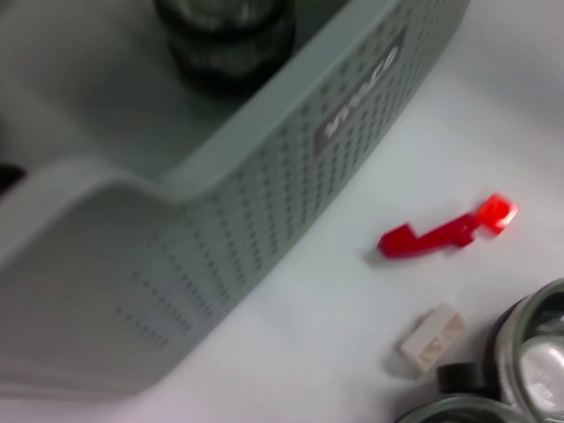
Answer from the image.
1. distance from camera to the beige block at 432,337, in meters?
approximately 0.255 m
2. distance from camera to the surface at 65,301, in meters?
approximately 0.128 m
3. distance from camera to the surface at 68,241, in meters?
approximately 0.109 m
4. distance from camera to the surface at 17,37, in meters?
approximately 0.340 m
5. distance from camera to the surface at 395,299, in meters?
approximately 0.275 m
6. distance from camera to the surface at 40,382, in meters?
approximately 0.155 m
